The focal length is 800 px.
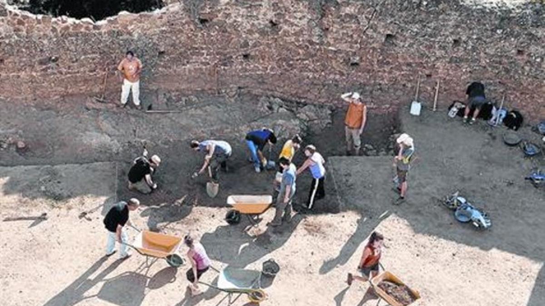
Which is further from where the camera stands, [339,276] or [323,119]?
[323,119]

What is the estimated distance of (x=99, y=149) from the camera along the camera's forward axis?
57.5 ft

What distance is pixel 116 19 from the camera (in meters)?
17.4

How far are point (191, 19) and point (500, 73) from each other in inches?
280

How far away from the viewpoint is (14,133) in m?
17.4

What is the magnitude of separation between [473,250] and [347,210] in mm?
2599

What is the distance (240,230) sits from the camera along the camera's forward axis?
50.9 ft

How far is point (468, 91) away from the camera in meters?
18.4

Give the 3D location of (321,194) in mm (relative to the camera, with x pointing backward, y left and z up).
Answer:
(-16422, -1008, -855)

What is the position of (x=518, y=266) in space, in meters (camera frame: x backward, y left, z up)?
(-14.84, -4.55, -2.10)

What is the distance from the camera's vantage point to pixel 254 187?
17.2m

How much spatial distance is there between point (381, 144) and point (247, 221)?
14.1 ft

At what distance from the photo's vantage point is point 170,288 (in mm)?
14047

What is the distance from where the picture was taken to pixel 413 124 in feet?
60.5

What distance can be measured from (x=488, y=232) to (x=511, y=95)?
4291 mm

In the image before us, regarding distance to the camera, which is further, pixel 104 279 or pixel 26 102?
pixel 26 102

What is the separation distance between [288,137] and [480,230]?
16.3 feet

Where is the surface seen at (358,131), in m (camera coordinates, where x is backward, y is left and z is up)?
(-17.59, -1.88, 0.47)

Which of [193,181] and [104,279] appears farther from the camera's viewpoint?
[193,181]

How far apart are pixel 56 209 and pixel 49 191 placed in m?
0.59

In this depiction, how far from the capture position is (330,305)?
13.9 metres
